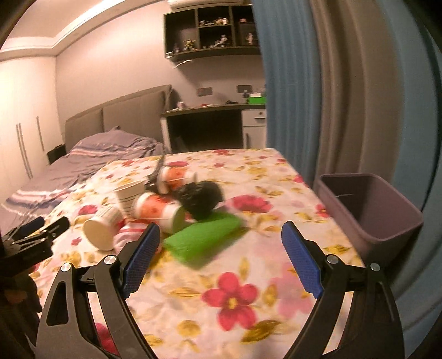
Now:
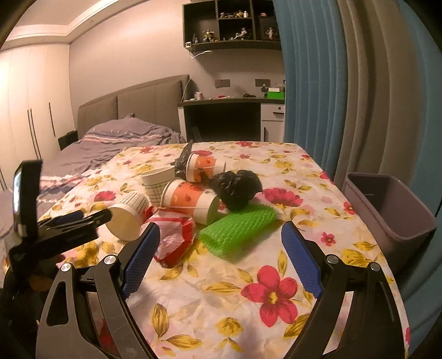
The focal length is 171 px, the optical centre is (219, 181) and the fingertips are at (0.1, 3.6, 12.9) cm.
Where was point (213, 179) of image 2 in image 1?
[176, 191]
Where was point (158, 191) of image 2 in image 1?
[129, 204]
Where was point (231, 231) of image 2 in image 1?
[191, 240]
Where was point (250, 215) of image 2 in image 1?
[212, 224]
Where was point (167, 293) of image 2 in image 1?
[137, 296]
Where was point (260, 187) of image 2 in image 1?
[220, 196]
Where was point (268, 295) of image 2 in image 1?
[227, 300]
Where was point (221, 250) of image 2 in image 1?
[183, 257]
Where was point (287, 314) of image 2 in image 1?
[245, 319]
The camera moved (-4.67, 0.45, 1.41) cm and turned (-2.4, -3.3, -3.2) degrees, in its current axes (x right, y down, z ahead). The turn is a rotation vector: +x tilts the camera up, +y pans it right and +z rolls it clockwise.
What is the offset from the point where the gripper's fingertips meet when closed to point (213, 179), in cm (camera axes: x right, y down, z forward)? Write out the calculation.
In image 1: (176, 191)
Lens distortion: small
With the camera's turn undone = (176, 191) rotated by (2.4, 3.3, 3.2) degrees = (186, 182)
Shift in x = 186 - 213 = -27 px
Pixels from centre = 186 - 219 = -33 px
Depth = (focal length * move right - pixels from centre * move ahead) / shift = (171 * (-4.67) - (-33) * 1.41) / (-27) = (-798.57 - (-46.53)) / (-27) = -752.04 / (-27) = 27.9 cm
Right of the camera = (x - centre x) * depth / focal length = (213 - 219) * 27.9 / 171 = -1.0 cm
Down from the camera = (y - centre y) * depth / focal length = (179 - 181) * 27.9 / 171 = -0.3 cm
From the fingertips = (right, down, depth) - fingertips = (-1.0, -0.3, 27.9) - (0.1, 3.6, 12.9) = (-1.1, -3.9, 15.0) cm
Between the fingers? no
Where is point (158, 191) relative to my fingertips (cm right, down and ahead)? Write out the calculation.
In image 1: (129, 204)
Lens distortion: too large to triangulate
Depth ~ 27.9 cm
Right of the camera ~ -10.5 cm
Down from the camera ~ 1.8 cm
From the fingertips = (right, down, depth) - fingertips = (-10.5, 1.8, 27.9) - (0.1, 3.6, 12.9) = (-10.6, -1.8, 15.0) cm
Between the fingers? no
